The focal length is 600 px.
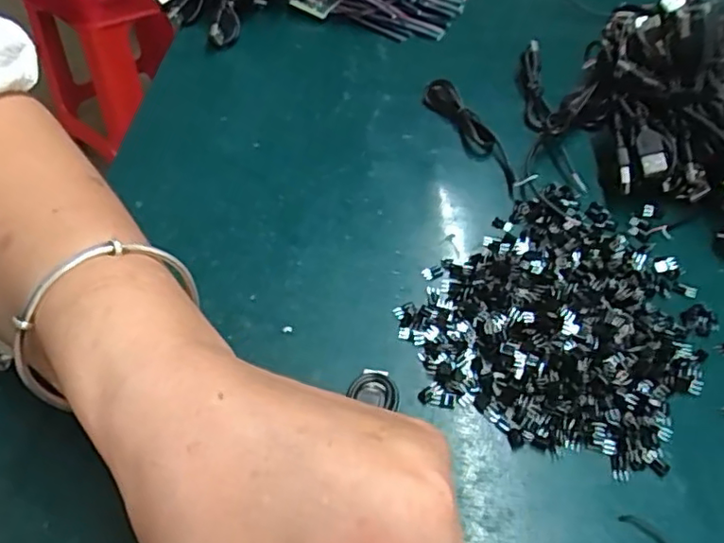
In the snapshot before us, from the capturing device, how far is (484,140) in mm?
412

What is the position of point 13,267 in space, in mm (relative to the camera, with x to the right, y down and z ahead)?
(-121, -1, 209)

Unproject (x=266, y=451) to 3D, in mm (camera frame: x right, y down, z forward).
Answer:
(-23, 44, 147)

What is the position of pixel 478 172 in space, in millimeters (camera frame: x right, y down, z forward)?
(77, -66, 399)

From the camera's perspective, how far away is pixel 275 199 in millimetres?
372

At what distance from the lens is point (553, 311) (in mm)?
302

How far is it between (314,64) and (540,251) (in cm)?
25.2

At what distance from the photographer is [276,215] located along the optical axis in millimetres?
362

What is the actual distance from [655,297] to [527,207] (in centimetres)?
9.0

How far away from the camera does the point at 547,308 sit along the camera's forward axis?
0.303m

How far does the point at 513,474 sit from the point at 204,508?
162 millimetres

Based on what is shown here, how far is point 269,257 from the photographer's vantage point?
34.0 cm

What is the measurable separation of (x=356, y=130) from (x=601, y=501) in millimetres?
281

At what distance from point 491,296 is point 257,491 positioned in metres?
0.200

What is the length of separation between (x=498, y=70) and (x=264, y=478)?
0.441 m

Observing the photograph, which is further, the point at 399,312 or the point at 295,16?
the point at 295,16

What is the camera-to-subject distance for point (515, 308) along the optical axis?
30.6cm

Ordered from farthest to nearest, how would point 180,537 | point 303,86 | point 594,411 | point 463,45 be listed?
point 463,45
point 303,86
point 594,411
point 180,537

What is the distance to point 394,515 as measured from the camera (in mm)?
140

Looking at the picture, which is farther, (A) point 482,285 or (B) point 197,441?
(A) point 482,285

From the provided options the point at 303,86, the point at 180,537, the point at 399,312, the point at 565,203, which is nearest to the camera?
the point at 180,537

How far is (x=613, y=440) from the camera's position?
269 millimetres
